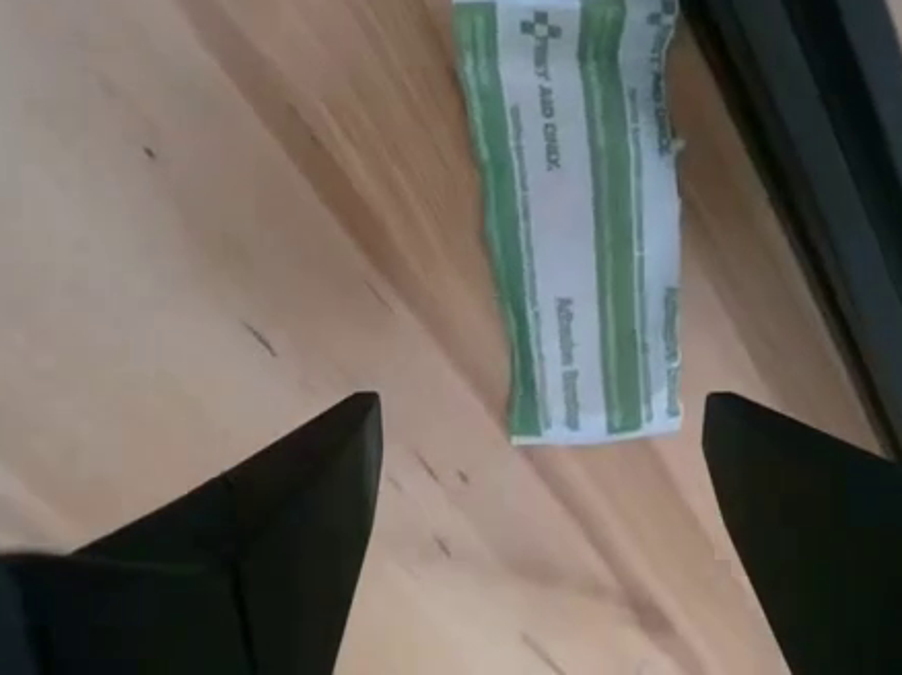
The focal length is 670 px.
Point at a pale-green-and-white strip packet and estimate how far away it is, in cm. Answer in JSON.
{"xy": [577, 295], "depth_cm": 12.0}
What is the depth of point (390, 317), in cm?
12.1
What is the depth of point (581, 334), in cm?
12.3
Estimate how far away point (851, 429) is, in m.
0.14
